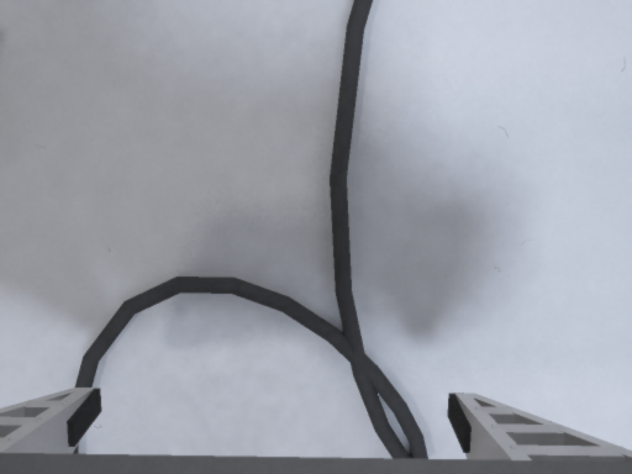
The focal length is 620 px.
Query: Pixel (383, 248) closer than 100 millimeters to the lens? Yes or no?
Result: No
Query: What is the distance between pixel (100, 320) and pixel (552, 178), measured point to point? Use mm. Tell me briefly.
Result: About 130 millimeters apart.
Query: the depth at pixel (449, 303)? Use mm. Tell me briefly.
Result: About 173 millimeters from the camera.
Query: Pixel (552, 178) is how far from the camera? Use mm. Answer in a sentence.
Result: It's 165 millimeters away.
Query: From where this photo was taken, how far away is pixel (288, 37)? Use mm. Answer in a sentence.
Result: That's 159 millimeters.
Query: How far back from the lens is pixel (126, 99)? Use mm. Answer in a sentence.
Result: That's 163 millimeters.
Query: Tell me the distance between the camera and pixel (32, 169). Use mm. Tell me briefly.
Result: 167 millimeters, roughly.
